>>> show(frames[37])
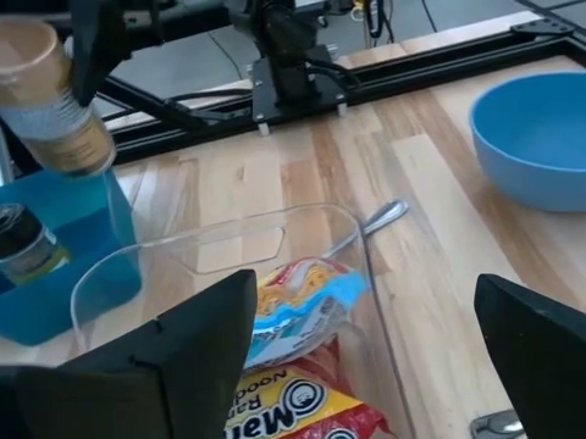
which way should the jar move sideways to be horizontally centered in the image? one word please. right
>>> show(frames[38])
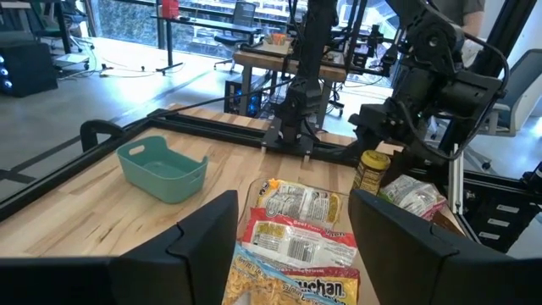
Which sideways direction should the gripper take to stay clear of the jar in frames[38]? left
